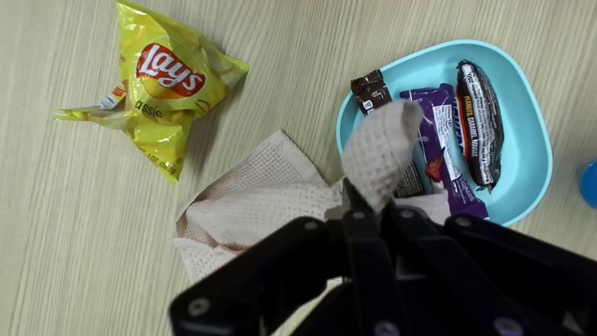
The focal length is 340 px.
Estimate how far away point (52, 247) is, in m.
0.395
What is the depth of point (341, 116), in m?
0.336
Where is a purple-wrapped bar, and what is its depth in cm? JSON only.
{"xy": [433, 126], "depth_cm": 32.6}
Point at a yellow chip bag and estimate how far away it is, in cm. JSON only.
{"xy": [158, 94], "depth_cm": 30.3}
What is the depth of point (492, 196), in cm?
35.5
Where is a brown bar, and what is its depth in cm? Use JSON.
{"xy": [371, 91], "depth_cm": 32.3}
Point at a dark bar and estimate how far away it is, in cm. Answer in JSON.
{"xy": [481, 126], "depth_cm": 32.8}
